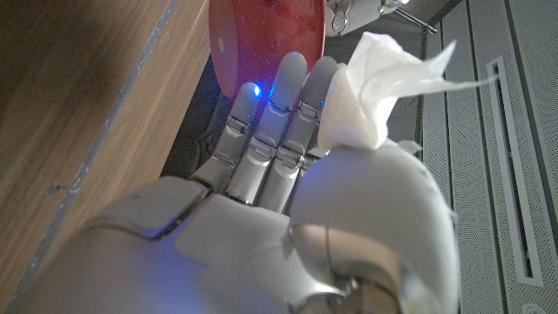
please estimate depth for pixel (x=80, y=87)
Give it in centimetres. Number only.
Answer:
20.8
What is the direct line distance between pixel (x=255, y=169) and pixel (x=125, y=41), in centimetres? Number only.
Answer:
28.2
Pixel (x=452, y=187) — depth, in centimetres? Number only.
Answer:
110.2
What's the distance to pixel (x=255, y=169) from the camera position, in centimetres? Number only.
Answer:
10.9
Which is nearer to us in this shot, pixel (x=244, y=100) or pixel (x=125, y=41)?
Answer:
pixel (x=244, y=100)
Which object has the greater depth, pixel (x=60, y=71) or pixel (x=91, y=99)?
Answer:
pixel (x=91, y=99)
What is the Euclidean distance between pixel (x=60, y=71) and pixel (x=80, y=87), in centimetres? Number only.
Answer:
2.6
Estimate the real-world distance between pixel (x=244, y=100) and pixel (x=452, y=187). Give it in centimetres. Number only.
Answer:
140.2
